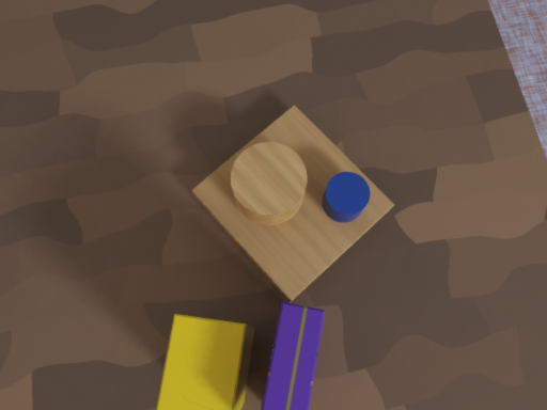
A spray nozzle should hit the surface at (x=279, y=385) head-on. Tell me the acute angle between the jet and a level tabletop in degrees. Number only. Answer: 90
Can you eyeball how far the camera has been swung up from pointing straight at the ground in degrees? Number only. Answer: 15
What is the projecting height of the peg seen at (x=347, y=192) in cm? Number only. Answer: 2.2
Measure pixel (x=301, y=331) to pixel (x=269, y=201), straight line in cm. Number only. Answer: 10.8
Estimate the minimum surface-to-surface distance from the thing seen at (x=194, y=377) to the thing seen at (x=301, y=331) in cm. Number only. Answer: 1.1
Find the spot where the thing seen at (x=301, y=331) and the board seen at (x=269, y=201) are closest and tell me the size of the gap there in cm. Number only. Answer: 0.9
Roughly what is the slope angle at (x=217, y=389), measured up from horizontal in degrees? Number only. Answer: 0
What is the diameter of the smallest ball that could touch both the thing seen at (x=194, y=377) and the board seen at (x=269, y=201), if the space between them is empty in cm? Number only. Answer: 2.7
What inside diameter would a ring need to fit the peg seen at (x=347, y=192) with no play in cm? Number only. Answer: 2.7
